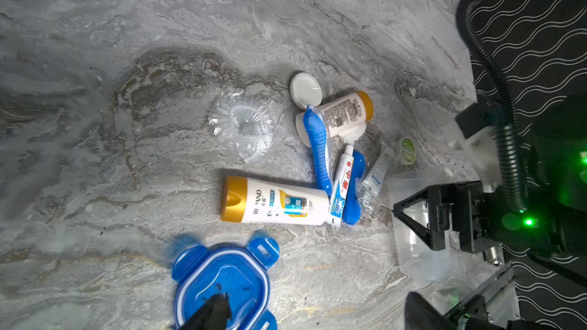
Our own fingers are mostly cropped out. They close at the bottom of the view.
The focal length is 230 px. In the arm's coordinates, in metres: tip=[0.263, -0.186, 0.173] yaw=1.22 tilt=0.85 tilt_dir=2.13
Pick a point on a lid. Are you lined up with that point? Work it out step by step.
Lid: at (227, 270)
Where the gripper would land, going straight down: (225, 257)
Offset right in the picture ≈ 0.004 m
Offset up in the picture ≈ -0.013 m
Picture right, in the arm's axes = (cos(yaw), sin(yaw)) = (cos(1.22), sin(1.22)) = (0.344, 0.939)
Picture up, in the arm's axes = (-sin(yaw), cos(yaw)) = (-0.939, 0.344)
Move = offset right × picture right + offset up × picture up = 0.004 × (0.344, 0.939) + (-0.013) × (-0.939, 0.344) = (0.014, -0.001) m
Target = tip + move = (0.263, -0.186) + (0.014, -0.001) = (0.277, -0.187) m
Distance to move = √(0.014² + (-0.001)²) = 0.014 m
Lined up (within 0.02 m)? 0.014 < 0.02, so yes
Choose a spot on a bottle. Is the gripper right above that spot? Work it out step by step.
Bottle: at (257, 200)
Where the gripper would land, going straight down: (225, 257)
Offset right in the picture ≈ 0.024 m
Offset up in the picture ≈ 0.050 m
Picture right, in the arm's axes = (cos(yaw), sin(yaw)) = (cos(1.22), sin(1.22)) = (0.344, 0.939)
Picture up, in the arm's axes = (-sin(yaw), cos(yaw)) = (-0.939, 0.344)
Move = offset right × picture right + offset up × picture up = 0.024 × (0.344, 0.939) + 0.050 × (-0.939, 0.344) = (-0.039, 0.040) m
Target = tip + move = (0.263, -0.186) + (-0.039, 0.040) = (0.224, -0.146) m
Distance to move = √((-0.039)² + 0.040²) = 0.056 m
Lined up (within 0.02 m)? 0.056 ≥ 0.02, so no
